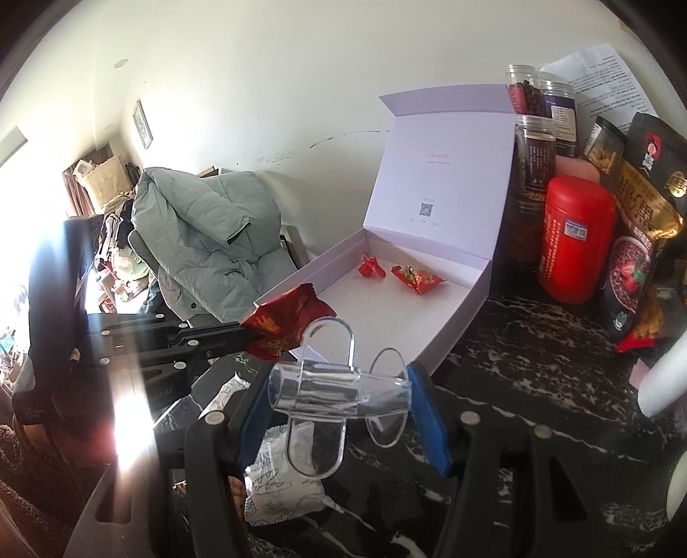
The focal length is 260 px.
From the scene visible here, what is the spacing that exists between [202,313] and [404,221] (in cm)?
70.0

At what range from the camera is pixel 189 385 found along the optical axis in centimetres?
12.7

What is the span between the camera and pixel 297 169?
0.752 m

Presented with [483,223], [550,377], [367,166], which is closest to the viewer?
[550,377]

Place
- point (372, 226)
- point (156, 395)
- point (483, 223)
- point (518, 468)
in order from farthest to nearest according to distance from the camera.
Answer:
point (372, 226) → point (483, 223) → point (156, 395) → point (518, 468)

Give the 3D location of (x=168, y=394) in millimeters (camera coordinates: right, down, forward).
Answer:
(-91, 51, 111)

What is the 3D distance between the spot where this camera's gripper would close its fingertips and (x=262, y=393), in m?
0.047

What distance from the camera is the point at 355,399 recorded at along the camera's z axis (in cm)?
10.6

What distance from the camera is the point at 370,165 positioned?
0.593 metres

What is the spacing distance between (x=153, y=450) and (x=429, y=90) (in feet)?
1.531

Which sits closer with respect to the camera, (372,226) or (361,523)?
(361,523)

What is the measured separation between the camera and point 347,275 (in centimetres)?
43.6

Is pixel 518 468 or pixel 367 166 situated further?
pixel 367 166

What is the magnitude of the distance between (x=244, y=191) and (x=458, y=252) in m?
0.779

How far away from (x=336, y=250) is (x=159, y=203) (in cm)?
65.8

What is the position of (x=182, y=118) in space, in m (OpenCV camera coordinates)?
(-0.805, -0.908, 0.926)

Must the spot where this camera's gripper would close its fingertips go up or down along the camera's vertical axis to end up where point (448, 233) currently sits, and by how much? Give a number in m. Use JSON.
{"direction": "up", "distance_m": 0.122}

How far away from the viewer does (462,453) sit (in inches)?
2.51

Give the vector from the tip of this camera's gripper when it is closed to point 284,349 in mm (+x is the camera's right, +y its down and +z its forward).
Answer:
(-46, 4, 71)

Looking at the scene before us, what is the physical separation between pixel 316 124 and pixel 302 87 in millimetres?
119

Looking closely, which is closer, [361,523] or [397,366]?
[361,523]

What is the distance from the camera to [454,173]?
0.318 metres

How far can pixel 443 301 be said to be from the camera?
33.3 centimetres

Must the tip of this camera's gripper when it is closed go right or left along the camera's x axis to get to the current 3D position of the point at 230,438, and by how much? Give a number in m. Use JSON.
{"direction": "left", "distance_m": 0.036}

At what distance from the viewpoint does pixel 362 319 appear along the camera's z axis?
13.79 inches

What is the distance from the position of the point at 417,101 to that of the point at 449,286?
302 millimetres

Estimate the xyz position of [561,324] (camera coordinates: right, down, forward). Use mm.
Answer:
(279, 34, 246)
